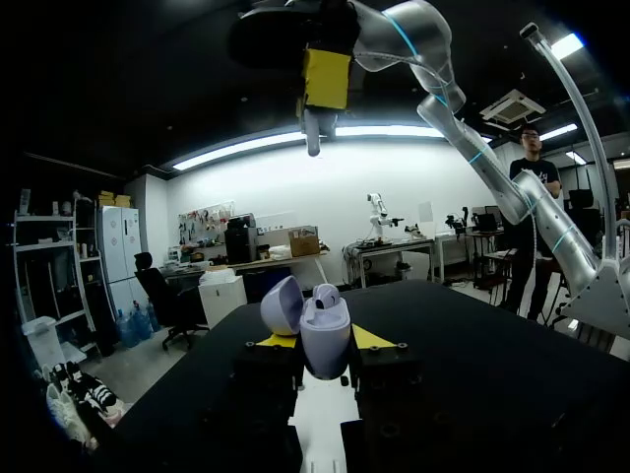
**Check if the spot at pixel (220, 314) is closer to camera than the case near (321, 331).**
no

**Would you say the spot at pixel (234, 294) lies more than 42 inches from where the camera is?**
yes

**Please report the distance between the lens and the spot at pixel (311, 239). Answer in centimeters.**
252.4 centimeters

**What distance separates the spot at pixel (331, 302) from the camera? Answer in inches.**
4.1 inches

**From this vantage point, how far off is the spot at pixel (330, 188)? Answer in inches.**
121.1 inches

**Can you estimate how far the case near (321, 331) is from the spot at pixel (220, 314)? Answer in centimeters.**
233.0 centimeters

